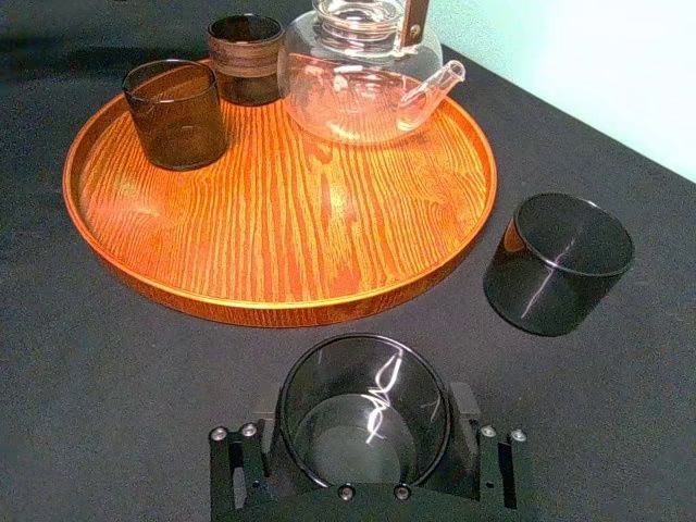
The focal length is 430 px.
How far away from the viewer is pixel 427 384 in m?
0.182

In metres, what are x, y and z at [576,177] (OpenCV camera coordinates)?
(0.191, -0.076, 0.360)

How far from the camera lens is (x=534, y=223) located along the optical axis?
26.8 centimetres

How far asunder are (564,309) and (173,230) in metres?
0.250

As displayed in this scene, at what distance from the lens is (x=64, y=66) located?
0.444m

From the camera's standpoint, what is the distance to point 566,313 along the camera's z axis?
0.238 m

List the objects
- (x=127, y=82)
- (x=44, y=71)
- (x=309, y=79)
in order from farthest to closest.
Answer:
(x=44, y=71) > (x=309, y=79) > (x=127, y=82)

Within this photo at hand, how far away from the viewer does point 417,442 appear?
186mm

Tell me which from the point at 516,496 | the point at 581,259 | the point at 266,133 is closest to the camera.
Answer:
the point at 516,496

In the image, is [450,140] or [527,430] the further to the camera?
[450,140]

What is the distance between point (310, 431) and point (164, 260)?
0.496 ft

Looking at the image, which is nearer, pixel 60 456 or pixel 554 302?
pixel 60 456

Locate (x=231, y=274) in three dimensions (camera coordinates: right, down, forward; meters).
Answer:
(-0.075, 0.004, 0.269)

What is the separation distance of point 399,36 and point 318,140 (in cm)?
10.7

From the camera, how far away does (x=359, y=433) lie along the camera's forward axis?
0.626ft

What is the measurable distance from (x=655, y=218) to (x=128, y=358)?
15.01 inches

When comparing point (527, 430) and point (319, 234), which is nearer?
point (527, 430)

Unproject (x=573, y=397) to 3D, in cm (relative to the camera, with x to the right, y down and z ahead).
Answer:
(12.0, 7.0, 22.9)

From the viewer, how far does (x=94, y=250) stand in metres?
0.258

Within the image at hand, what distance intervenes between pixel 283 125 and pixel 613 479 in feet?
1.144

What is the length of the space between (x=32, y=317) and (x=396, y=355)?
0.211 m

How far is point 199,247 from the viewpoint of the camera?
0.283 metres

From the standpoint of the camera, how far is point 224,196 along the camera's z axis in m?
0.318
